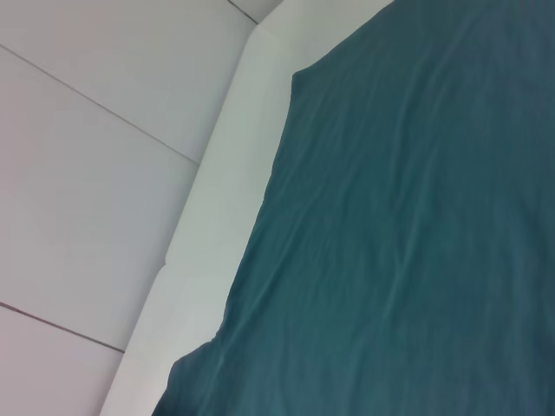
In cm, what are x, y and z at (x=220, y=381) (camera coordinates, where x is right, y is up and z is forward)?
(-6.6, -18.1, 55.7)

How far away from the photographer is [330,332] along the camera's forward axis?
0.463 m

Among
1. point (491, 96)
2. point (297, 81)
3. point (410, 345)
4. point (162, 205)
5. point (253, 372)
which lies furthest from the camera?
point (162, 205)

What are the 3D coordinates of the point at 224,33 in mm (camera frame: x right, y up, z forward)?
(-126, 381, 1135)

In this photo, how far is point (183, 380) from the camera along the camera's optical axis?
2.082ft

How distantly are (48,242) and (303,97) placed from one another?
47.0 centimetres

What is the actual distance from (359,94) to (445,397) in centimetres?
39.5

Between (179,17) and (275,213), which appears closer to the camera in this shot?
(275,213)

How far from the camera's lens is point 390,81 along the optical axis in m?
0.589

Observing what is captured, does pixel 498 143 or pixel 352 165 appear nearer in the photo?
pixel 498 143

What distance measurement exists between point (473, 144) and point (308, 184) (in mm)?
237

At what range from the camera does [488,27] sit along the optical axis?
49.3 centimetres

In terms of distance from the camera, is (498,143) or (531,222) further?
(498,143)

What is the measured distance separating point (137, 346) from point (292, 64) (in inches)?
20.61

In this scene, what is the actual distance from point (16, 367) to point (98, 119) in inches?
17.02

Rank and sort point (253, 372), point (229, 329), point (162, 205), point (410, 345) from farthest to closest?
point (162, 205)
point (229, 329)
point (253, 372)
point (410, 345)

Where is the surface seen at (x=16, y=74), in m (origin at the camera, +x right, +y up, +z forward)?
(-0.442, 0.224, 0.878)

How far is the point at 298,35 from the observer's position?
92.2 cm

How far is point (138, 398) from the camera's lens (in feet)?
2.422

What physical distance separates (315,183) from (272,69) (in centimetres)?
40.5

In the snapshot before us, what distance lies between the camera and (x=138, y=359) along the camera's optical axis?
80.8cm

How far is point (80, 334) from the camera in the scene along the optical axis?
0.856 m

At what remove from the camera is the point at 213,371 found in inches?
23.12
